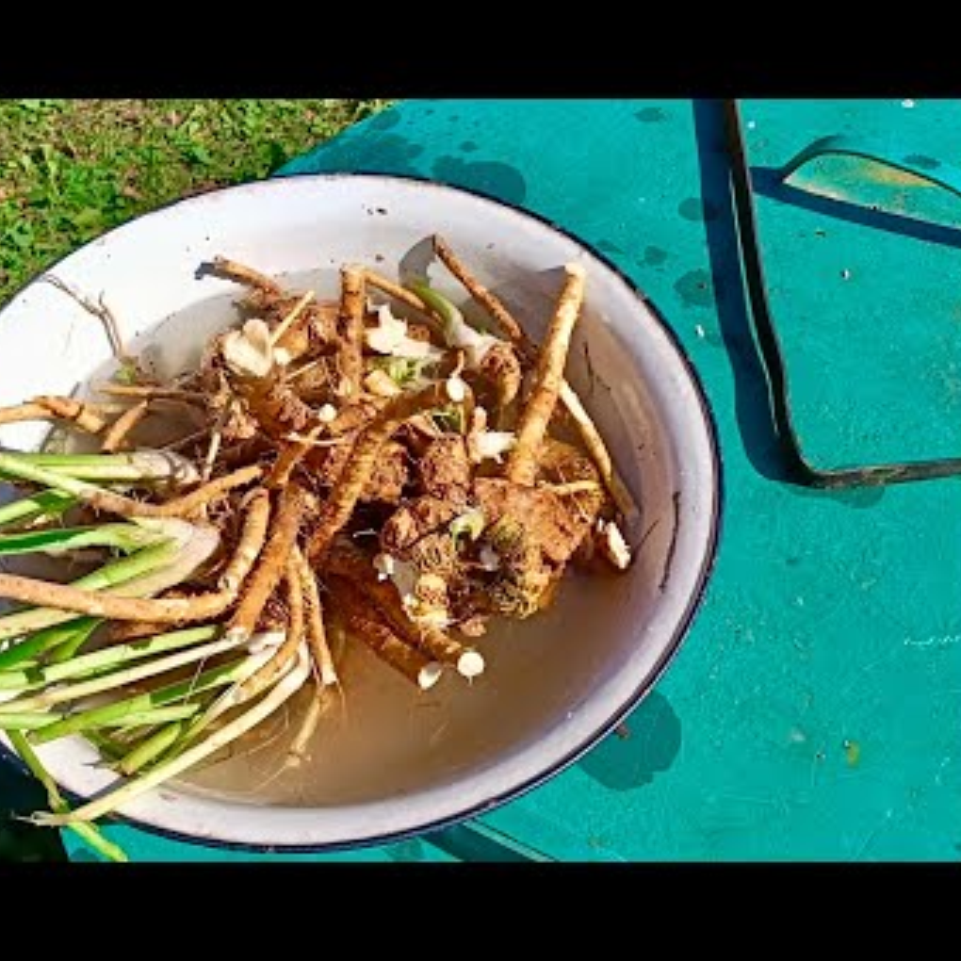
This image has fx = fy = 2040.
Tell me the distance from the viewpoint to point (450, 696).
Approx. 1.066 meters.

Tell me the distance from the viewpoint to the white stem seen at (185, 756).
Approx. 0.997 meters.

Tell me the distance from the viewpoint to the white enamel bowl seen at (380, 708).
Approx. 1.079 meters.

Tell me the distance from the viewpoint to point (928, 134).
Approx. 1.267 meters.

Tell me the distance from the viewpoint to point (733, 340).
Approx. 1.198 meters.

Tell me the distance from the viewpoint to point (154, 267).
Approx. 1.112 meters.

